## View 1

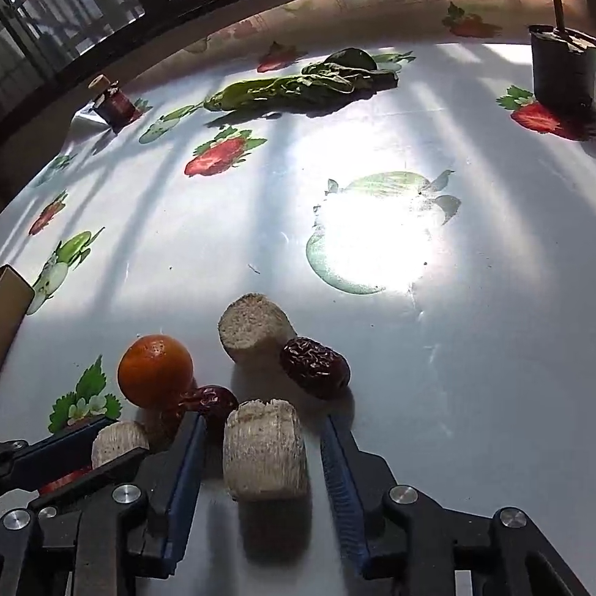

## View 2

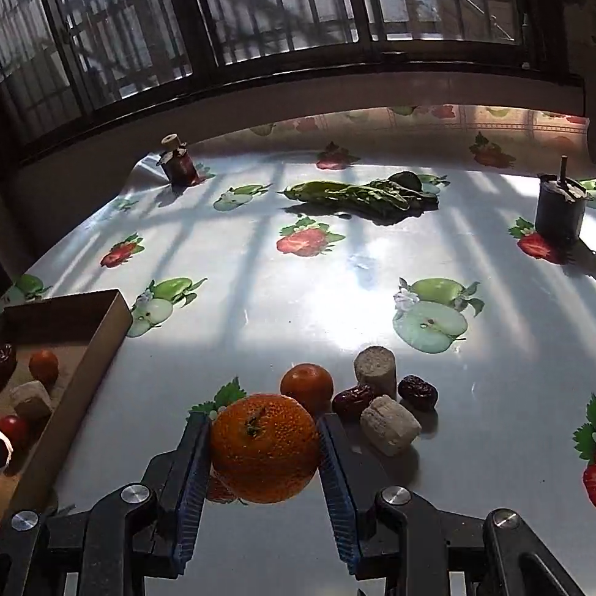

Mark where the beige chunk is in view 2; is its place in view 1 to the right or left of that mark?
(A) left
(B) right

(A) left

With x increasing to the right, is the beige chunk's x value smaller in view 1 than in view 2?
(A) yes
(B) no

(A) yes

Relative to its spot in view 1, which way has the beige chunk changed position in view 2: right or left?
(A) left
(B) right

(B) right

